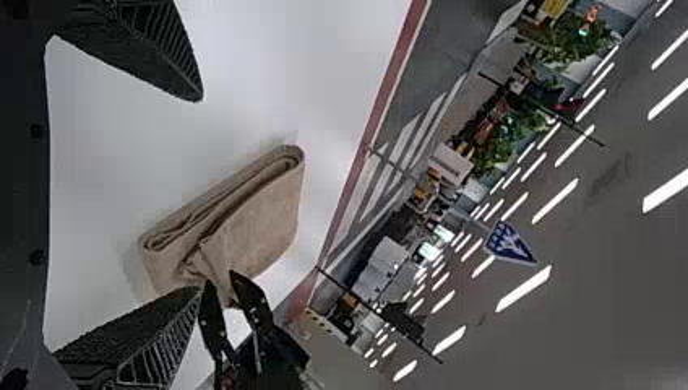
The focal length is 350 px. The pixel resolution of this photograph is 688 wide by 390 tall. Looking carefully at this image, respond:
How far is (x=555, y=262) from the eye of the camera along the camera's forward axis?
4.838 m

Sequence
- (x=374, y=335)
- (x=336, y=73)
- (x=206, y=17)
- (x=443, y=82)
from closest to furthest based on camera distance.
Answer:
1. (x=206, y=17)
2. (x=336, y=73)
3. (x=443, y=82)
4. (x=374, y=335)

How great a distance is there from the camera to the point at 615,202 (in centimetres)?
446.6

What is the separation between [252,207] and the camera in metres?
0.407

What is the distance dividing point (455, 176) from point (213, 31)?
781.3 cm

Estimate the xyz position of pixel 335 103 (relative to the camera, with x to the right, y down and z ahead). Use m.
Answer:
(-0.013, -0.129, 0.502)

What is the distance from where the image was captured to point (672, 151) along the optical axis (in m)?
4.038

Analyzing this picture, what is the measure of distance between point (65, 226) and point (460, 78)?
6.204m

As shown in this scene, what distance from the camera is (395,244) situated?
8.719 metres

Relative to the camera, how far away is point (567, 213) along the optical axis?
561.0 cm

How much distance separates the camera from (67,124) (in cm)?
20.9

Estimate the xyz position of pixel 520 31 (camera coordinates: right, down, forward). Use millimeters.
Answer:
(3642, -3351, 7218)

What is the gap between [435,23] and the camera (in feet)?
10.537

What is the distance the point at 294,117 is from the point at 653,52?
9.628 m

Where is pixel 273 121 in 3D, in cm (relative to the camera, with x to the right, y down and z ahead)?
(-8.0, -8.1, 39.6)

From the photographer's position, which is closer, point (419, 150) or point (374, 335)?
point (419, 150)

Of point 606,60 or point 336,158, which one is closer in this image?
point 336,158

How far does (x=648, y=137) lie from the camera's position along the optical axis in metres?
4.787

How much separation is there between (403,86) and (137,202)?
348.2 cm

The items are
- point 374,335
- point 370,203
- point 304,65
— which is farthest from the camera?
point 374,335

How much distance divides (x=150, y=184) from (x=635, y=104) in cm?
786.6

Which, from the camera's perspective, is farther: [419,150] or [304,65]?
[419,150]

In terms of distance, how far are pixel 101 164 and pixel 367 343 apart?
978.6cm
